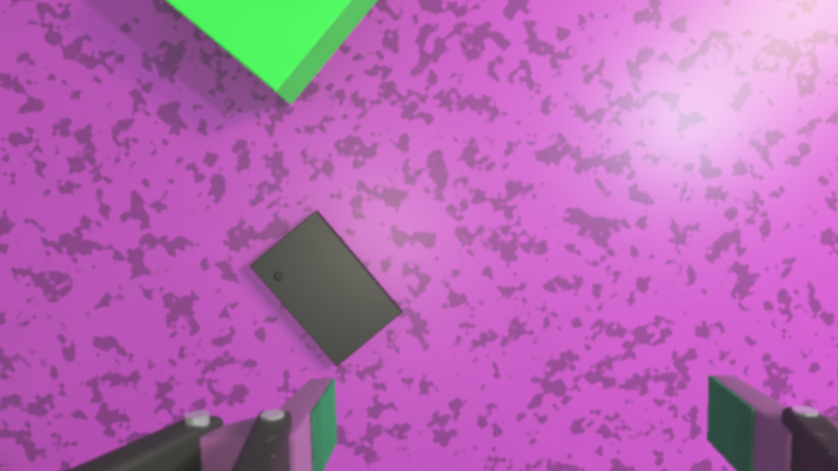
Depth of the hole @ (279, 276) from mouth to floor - 3 mm
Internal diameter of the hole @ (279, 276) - 5 mm
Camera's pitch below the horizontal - 88 deg
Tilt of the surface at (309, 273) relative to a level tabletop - 0 deg
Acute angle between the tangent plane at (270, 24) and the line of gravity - 90 deg
